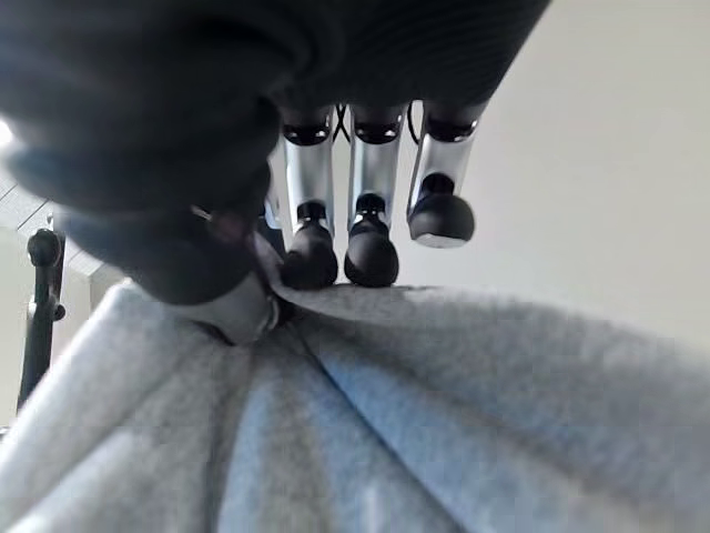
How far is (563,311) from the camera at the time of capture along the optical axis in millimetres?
82

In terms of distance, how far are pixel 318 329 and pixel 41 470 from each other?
6.3 cm

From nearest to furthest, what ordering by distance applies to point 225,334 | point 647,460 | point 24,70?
point 24,70 < point 647,460 < point 225,334

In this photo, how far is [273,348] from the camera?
0.093 m

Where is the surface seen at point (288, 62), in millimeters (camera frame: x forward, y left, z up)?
(56, 8, 35)

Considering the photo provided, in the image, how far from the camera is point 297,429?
2.93 inches

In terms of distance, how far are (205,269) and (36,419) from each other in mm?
43

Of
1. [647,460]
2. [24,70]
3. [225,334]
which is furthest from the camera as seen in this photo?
[225,334]

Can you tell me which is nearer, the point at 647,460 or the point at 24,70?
the point at 24,70

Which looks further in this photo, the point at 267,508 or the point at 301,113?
the point at 301,113

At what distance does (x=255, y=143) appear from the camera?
63mm

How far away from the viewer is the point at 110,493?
6.3 centimetres

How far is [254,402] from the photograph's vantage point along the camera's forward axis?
8.0 centimetres

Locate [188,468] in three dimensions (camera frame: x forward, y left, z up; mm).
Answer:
(69, 30, -36)

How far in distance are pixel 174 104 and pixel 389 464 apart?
71 millimetres

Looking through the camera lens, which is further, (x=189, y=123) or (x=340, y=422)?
(x=340, y=422)

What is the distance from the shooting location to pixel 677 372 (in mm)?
72

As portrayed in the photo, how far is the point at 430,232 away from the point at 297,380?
0.062m

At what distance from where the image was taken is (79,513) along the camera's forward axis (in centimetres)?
6.4

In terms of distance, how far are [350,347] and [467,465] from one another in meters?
0.036

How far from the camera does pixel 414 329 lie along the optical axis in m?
0.086

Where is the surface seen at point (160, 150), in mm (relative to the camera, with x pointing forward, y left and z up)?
(56, 28, 21)
